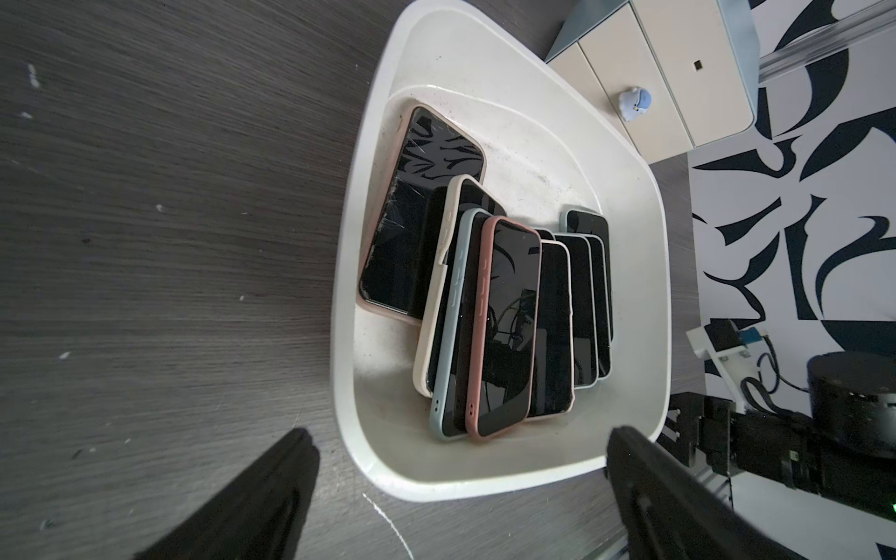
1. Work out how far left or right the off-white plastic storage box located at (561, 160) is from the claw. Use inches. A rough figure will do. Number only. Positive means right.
+5
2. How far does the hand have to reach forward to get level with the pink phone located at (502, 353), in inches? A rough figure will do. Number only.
5
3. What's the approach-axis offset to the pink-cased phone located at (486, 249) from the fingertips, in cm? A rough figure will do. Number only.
14
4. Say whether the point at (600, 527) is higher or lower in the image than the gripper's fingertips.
lower
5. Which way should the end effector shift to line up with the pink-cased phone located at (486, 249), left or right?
right
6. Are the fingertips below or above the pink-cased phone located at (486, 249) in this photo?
below
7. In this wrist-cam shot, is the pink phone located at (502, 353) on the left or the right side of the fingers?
right
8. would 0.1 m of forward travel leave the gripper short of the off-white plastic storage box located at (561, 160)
yes
